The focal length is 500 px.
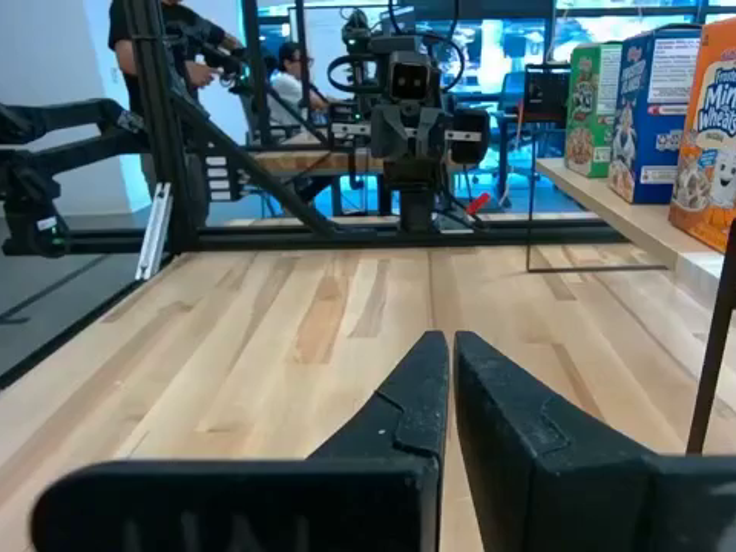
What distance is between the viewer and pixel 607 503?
0.040 metres

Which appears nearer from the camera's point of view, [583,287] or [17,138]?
[583,287]

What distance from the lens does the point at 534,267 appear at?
2.168ft

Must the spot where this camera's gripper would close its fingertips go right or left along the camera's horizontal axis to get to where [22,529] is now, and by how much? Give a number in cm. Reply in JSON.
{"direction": "left", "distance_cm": 22.3}

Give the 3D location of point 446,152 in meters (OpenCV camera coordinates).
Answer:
(0.097, -0.150, 0.598)

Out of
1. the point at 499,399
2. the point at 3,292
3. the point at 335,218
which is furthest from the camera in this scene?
the point at 3,292

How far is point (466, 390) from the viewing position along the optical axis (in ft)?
0.285

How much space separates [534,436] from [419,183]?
0.692 m

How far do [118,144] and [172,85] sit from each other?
0.154m

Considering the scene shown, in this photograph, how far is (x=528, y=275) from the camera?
63.3 centimetres

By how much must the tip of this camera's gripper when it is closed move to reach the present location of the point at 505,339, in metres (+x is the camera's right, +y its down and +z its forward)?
(0.115, 0.044, 0.373)

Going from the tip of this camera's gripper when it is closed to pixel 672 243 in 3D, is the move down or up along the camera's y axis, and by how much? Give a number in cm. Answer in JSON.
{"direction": "up", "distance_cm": 3.8}

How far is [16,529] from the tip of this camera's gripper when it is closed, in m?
0.331

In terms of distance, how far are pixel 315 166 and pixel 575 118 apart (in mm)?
1513

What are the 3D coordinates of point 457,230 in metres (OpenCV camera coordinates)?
(0.141, -0.070, 0.768)

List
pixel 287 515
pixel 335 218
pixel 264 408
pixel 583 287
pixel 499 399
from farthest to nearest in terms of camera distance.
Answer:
pixel 335 218, pixel 583 287, pixel 264 408, pixel 499 399, pixel 287 515

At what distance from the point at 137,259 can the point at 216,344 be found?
14.00 inches

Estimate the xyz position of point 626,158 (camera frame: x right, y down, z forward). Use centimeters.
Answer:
(20.3, -9.2, 37.3)

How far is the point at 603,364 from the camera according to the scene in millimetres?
428

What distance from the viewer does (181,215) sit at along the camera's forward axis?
0.789 m

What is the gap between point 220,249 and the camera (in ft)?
2.647

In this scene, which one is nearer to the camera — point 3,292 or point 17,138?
point 17,138

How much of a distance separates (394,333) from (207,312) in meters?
0.224

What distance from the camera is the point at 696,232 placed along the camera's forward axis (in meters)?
0.279

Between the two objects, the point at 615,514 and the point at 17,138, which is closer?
the point at 615,514

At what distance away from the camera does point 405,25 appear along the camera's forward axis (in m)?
0.749

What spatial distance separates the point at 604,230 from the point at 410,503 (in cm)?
80.3
